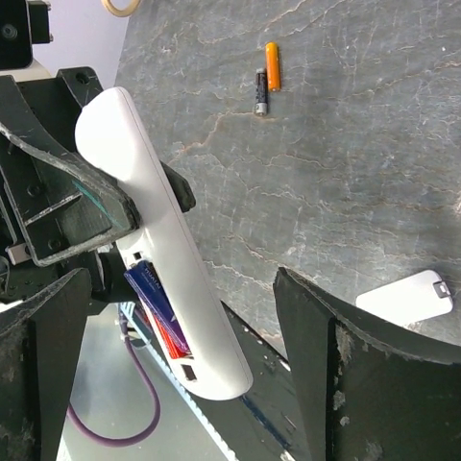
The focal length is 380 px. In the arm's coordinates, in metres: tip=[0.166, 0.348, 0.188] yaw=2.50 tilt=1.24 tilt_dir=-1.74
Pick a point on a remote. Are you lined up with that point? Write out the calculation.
Remote: pixel (169, 240)
Where the gripper would land, going straight down: (386, 274)
Gap right in the picture ≈ -0.004 m
Gap up in the picture ≈ 0.015 m
Picture right, in the arm's axes = (cos(yaw), sin(yaw)) = (cos(2.50), sin(2.50)) = (-0.801, 0.598)
Picture up, in the arm's axes = (-sin(yaw), cos(yaw)) = (-0.598, -0.801)
Move = gap right × picture right + gap up × picture up = -0.004 × (-0.801, 0.598) + 0.015 × (-0.598, -0.801) = (-0.006, -0.014) m
Target = tip + move = (0.166, 0.348) + (-0.006, -0.014) = (0.160, 0.334) m
Distance to move = √((-0.006)² + (-0.014)²) = 0.015 m
Lined up (within 0.02 m)? 0.015 < 0.02, so yes
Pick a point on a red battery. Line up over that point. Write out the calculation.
Red battery: pixel (172, 338)
Where the gripper would land, going straight down: (386, 274)
Gap right in the picture ≈ -0.015 m
Gap up in the picture ≈ -0.026 m
Picture right, in the arm's axes = (cos(yaw), sin(yaw)) = (cos(2.50), sin(2.50)) = (-0.801, 0.598)
Picture up, in the arm's axes = (-sin(yaw), cos(yaw)) = (-0.598, -0.801)
Move = gap right × picture right + gap up × picture up = -0.015 × (-0.801, 0.598) + (-0.026) × (-0.598, -0.801) = (0.028, 0.012) m
Target = tip + move = (0.166, 0.348) + (0.028, 0.012) = (0.194, 0.360) m
Distance to move = √(0.028² + 0.012²) = 0.030 m
Lined up already (within 0.02 m)? 0.030 ≥ 0.02, so no
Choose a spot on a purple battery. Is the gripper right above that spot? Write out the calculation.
Purple battery: pixel (154, 291)
Where the gripper would land, going straight down: (386, 274)
Gap right in the picture ≈ -0.015 m
Gap up in the picture ≈ -0.006 m
Picture right, in the arm's axes = (cos(yaw), sin(yaw)) = (cos(2.50), sin(2.50)) = (-0.801, 0.598)
Picture up, in the arm's axes = (-sin(yaw), cos(yaw)) = (-0.598, -0.801)
Move = gap right × picture right + gap up × picture up = -0.015 × (-0.801, 0.598) + (-0.006) × (-0.598, -0.801) = (0.016, -0.004) m
Target = tip + move = (0.166, 0.348) + (0.016, -0.004) = (0.182, 0.344) m
Distance to move = √(0.016² + (-0.004)²) = 0.016 m
Lined up (within 0.02 m)? 0.016 < 0.02, so yes
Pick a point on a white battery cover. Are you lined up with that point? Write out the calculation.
White battery cover: pixel (404, 298)
Where the gripper would land, going straight down: (386, 274)
Gap right in the picture ≈ 0.013 m
Gap up in the picture ≈ -0.015 m
Picture right, in the arm's axes = (cos(yaw), sin(yaw)) = (cos(2.50), sin(2.50)) = (-0.801, 0.598)
Picture up, in the arm's axes = (-sin(yaw), cos(yaw)) = (-0.598, -0.801)
Move = gap right × picture right + gap up × picture up = 0.013 × (-0.801, 0.598) + (-0.015) × (-0.598, -0.801) = (-0.001, 0.020) m
Target = tip + move = (0.166, 0.348) + (-0.001, 0.020) = (0.165, 0.368) m
Distance to move = √((-0.001)² + 0.020²) = 0.02002 m
Lined up (within 0.02 m)? 0.02002 ≥ 0.02, so no
